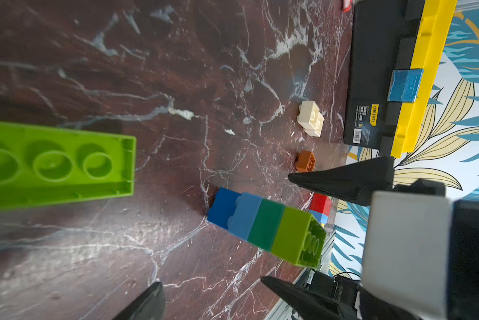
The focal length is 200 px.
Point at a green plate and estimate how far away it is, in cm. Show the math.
Pixel: (55, 165)
Edges: (57, 128), (57, 203)
Apparent size = 203 - 128 = 75 px
True size ~ 3.1 cm
Depth = focal length * true size / apparent size = 200 * 3.1 / 75 = 8.3 cm
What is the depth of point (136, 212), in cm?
13.3
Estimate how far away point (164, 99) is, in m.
0.135
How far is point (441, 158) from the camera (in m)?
0.624
